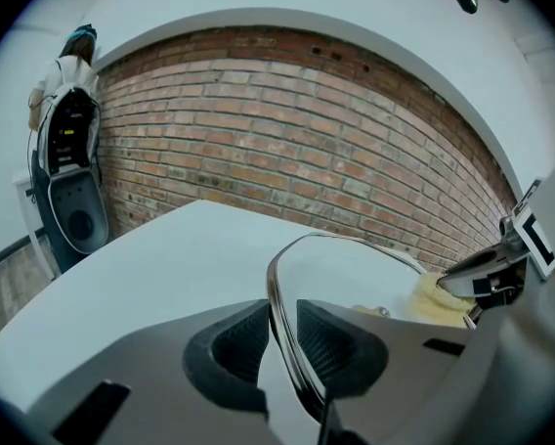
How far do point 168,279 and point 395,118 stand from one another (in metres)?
0.774

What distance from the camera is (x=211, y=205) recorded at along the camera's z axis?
0.425 meters

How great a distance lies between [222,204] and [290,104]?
0.414 meters

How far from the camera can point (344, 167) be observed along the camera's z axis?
1.591 ft

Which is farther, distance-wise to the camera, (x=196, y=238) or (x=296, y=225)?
(x=296, y=225)

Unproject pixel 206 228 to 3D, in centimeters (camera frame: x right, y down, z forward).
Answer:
(-15.2, 1.2, 30.0)

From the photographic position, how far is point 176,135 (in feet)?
1.631

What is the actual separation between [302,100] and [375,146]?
0.999 ft

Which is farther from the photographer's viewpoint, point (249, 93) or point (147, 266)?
point (249, 93)

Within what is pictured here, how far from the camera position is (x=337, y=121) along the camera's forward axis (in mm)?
434

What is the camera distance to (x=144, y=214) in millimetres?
643

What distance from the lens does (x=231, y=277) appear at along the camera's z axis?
0.196m

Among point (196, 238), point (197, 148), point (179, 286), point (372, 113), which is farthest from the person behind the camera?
point (197, 148)

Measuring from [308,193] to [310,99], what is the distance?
334 mm

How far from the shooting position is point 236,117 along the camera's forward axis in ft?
1.518

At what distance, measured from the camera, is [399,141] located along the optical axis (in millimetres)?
421

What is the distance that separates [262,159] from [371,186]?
1.369 feet

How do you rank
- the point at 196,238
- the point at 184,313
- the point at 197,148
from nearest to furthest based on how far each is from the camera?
the point at 184,313, the point at 196,238, the point at 197,148

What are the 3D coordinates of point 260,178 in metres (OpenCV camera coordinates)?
(-0.063, -0.162, 0.531)

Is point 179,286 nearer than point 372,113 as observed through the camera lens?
Yes

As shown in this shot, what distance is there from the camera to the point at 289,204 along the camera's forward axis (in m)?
0.552

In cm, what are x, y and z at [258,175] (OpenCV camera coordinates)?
(-7.0, -17.2, 52.7)

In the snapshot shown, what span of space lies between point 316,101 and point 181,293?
62.0 cm
